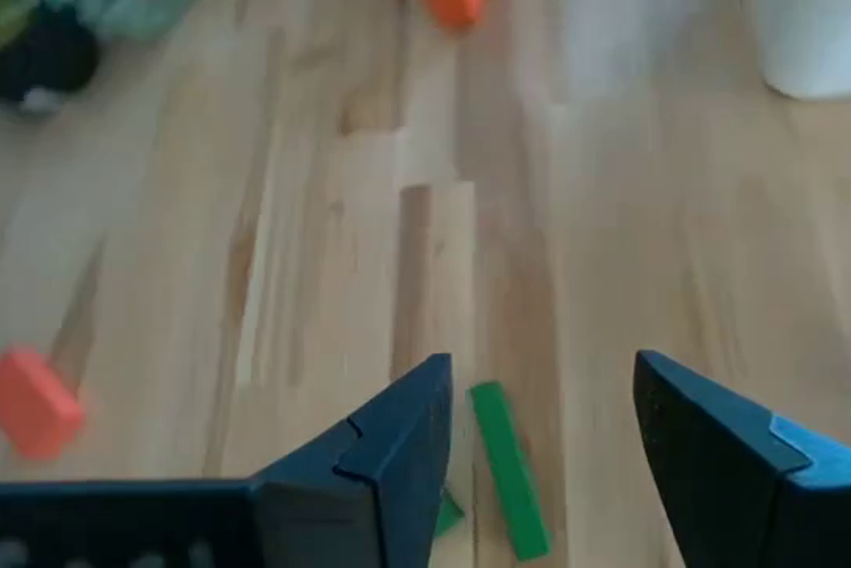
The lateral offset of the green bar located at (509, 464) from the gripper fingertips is 6 mm left.
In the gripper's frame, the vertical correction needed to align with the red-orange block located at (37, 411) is 102 mm down.
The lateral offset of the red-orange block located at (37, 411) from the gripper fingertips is 259 mm left.
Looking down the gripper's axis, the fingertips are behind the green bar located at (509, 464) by 96 mm.
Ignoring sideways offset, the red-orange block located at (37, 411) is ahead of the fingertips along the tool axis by 135 mm.
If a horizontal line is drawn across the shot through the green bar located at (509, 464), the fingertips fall above it.
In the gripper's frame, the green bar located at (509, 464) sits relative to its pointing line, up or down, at 103 mm down.
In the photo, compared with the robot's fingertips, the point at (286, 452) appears lower.
